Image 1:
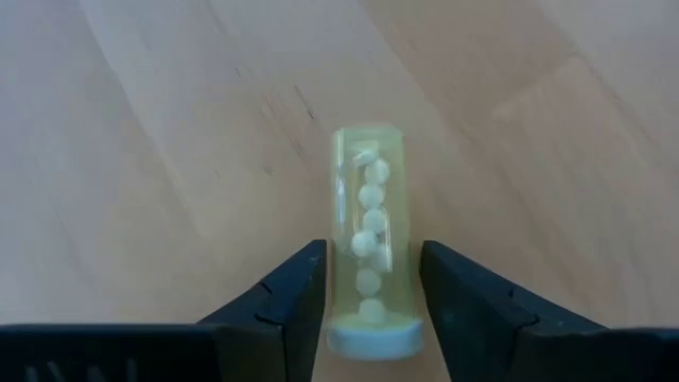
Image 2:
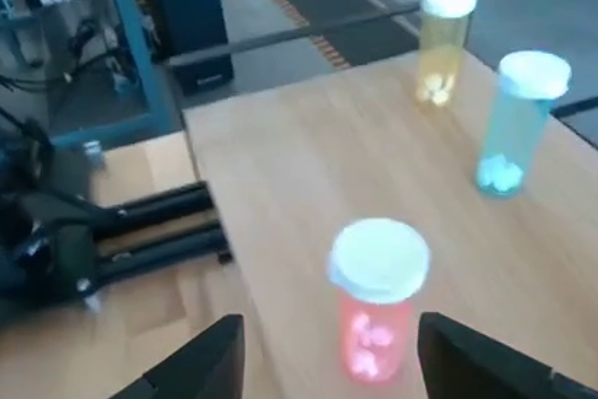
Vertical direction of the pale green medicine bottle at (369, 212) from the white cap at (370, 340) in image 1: up
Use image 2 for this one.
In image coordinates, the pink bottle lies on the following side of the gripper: right.
